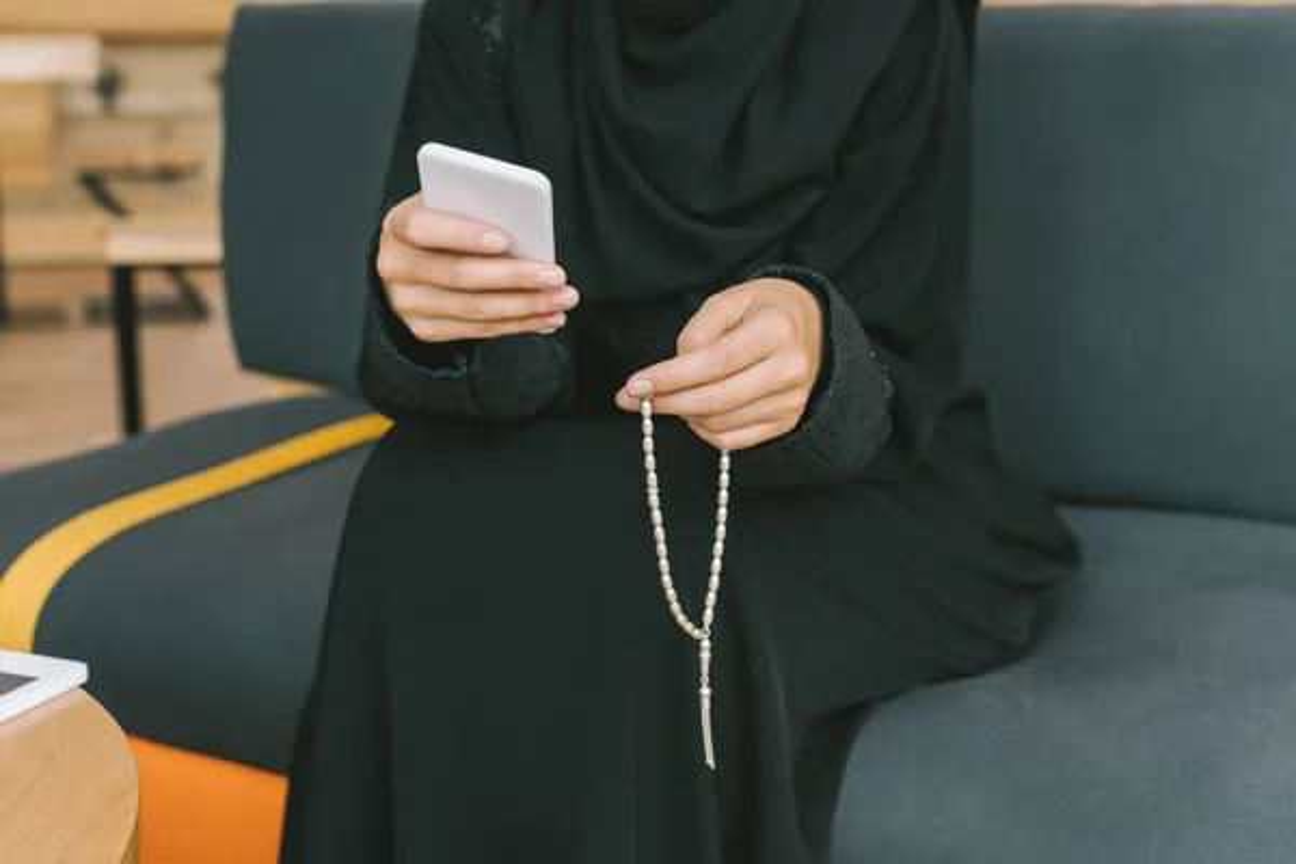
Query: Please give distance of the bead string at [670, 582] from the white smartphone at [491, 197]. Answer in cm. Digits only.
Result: 25
